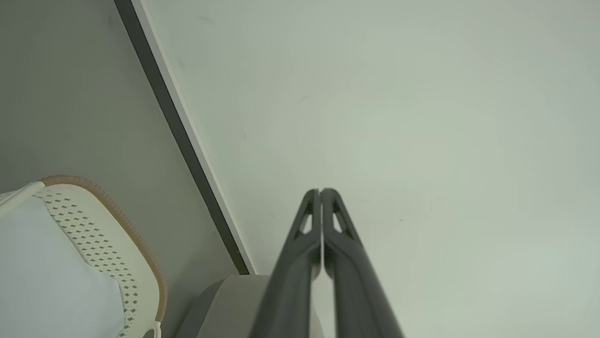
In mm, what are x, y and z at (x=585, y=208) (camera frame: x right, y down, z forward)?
(818, 112, 703)

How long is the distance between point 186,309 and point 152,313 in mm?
321

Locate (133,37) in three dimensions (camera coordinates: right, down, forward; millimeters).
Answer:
(-385, -305, 646)

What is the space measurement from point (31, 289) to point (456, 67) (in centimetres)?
83.8

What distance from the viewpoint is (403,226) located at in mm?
820

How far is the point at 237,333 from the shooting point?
0.586 meters

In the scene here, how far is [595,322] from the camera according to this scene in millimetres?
941

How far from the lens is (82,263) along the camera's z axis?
0.445 metres

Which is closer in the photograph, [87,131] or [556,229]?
[87,131]

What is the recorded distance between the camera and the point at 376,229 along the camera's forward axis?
841 mm

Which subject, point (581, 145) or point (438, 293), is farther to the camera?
point (438, 293)

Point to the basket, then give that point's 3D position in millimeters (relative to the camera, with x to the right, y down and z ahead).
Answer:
(125,253), at (-282, 137, 445)

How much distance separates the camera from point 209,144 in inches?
30.32

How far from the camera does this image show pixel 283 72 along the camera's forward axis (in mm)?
643

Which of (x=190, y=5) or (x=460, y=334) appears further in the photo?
(x=460, y=334)

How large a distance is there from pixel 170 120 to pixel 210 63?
0.198m

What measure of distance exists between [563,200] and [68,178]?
1088 mm

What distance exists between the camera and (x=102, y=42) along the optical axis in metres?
0.577
